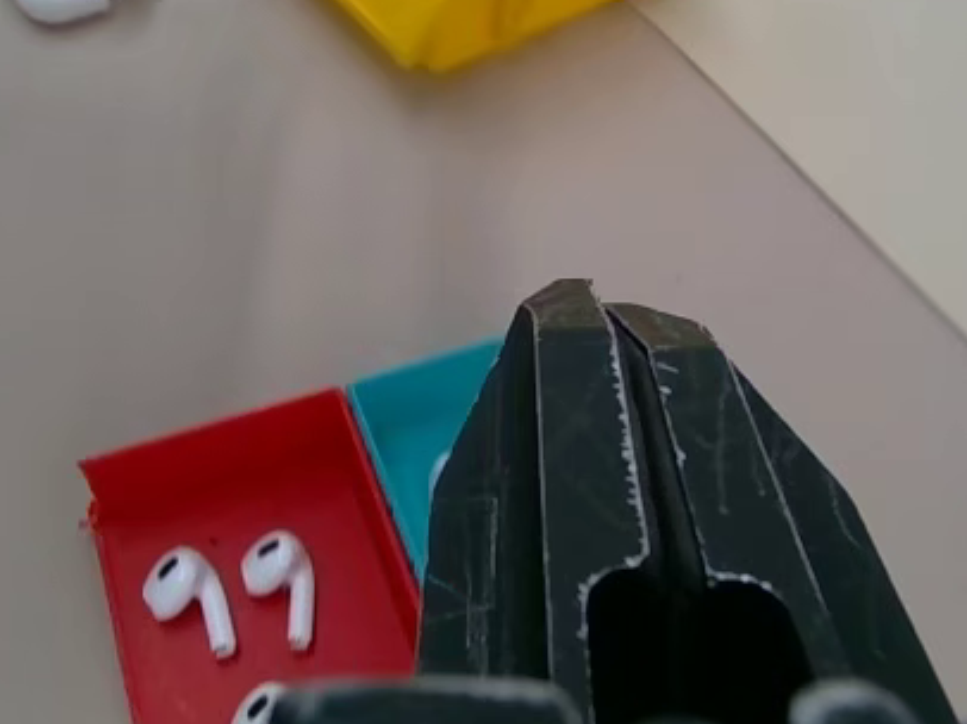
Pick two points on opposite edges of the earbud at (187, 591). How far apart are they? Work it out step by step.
True size ≈ 2.4 cm
Edges: (154, 570), (230, 619)
Apparent size = √((230 - 154)² + (619 - 570)²) = 90 px
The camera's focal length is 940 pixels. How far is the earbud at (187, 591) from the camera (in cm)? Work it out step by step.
Depth = focal length · true size / apparent size = 940 · 2.4 / 90 = 25.1 cm
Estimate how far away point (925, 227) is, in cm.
38.9
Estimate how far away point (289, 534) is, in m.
0.258
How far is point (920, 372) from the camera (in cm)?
34.3
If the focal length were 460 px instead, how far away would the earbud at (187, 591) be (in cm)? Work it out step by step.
Depth = focal length · true size / apparent size = 460 · 2.4 / 90 = 12.3 cm
